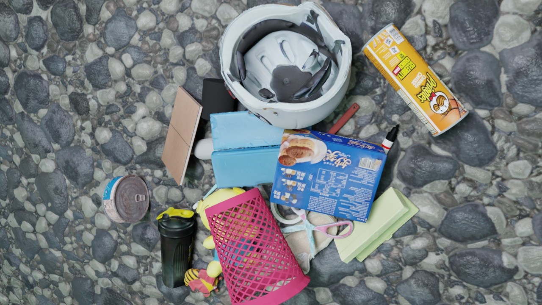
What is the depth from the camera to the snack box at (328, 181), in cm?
79.5
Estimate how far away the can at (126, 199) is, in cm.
105.2
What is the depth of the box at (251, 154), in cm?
85.7
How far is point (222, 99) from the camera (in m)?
0.86
